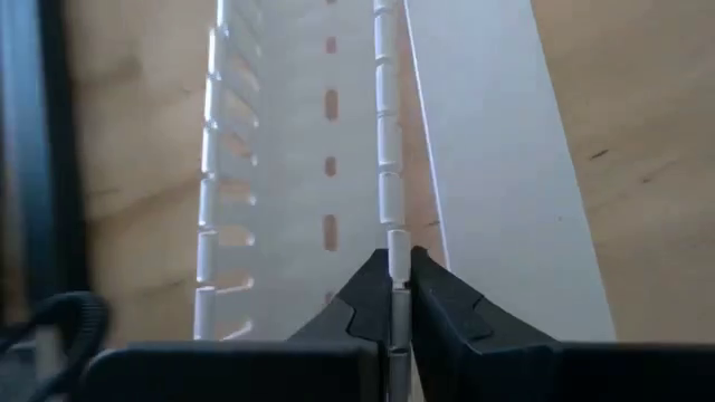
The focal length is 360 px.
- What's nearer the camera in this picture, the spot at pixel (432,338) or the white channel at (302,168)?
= spot at pixel (432,338)
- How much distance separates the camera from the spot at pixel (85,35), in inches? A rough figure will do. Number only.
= 8
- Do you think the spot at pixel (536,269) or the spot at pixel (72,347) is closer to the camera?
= spot at pixel (536,269)
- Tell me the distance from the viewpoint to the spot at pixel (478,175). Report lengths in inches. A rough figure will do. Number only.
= 6
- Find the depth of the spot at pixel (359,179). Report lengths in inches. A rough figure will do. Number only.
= 6
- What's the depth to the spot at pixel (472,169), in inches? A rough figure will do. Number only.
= 6
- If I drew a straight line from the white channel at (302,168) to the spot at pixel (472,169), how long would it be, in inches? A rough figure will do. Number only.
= 3
